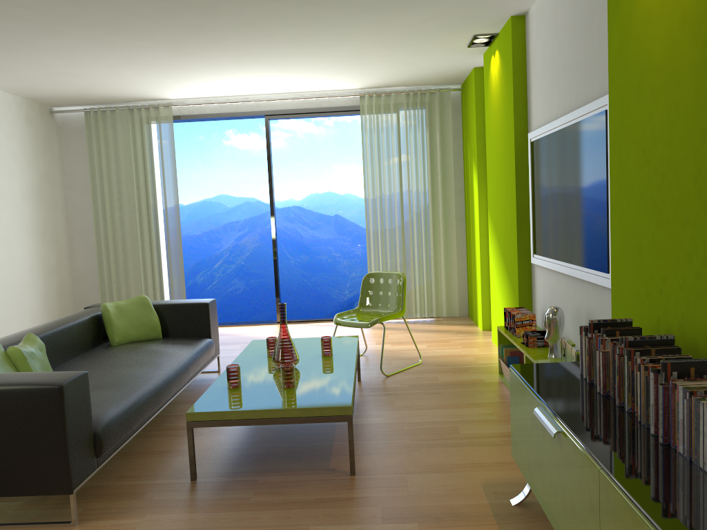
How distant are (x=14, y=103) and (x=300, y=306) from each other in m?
7.98

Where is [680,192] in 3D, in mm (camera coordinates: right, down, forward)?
(1139, -251, 2134)

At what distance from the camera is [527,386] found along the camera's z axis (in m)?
2.36

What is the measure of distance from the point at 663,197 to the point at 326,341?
7.58 feet

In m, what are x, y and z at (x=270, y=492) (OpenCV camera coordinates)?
(-0.38, 1.06, 2.84)

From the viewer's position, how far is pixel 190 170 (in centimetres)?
1275

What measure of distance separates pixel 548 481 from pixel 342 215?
1135 centimetres

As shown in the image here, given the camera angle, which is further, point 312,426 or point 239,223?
point 239,223

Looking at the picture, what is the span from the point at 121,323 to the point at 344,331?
2600 millimetres

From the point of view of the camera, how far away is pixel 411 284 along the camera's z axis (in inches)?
275

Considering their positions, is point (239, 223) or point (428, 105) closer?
point (428, 105)

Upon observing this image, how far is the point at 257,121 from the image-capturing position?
13.0 m

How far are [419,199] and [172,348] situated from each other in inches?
140

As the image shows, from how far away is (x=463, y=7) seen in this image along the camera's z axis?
13.7ft

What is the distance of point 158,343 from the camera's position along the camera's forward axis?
454 cm

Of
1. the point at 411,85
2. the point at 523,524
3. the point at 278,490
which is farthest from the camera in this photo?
the point at 411,85

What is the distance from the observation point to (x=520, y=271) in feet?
15.1

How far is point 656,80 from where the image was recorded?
7.46ft

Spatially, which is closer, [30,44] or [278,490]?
[278,490]

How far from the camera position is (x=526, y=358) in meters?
3.73

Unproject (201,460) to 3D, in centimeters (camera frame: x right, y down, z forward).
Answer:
(-81, 104, 326)

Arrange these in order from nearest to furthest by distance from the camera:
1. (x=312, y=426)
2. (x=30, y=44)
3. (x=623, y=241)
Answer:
(x=623, y=241) → (x=312, y=426) → (x=30, y=44)

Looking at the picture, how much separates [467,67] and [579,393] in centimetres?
452
